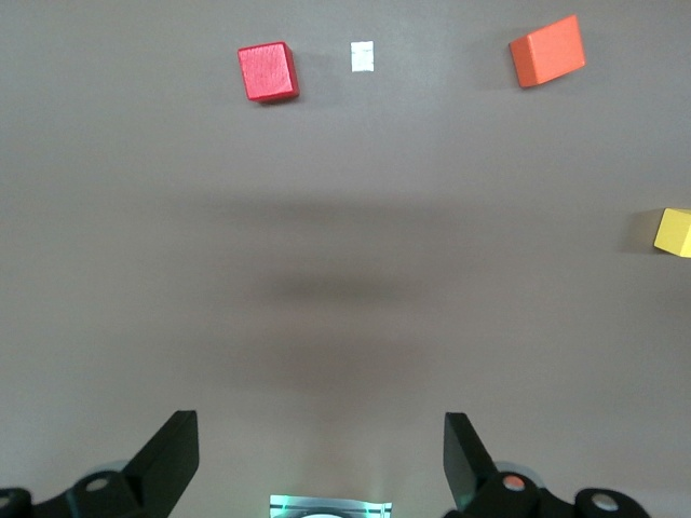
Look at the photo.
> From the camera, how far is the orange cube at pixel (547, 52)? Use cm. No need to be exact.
41 centimetres
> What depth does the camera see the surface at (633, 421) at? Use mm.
617 millimetres
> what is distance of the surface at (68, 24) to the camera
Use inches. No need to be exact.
18 inches
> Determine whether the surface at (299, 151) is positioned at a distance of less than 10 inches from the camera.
No
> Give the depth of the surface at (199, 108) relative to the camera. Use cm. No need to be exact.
47 centimetres
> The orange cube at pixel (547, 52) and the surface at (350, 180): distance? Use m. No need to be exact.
0.24 metres
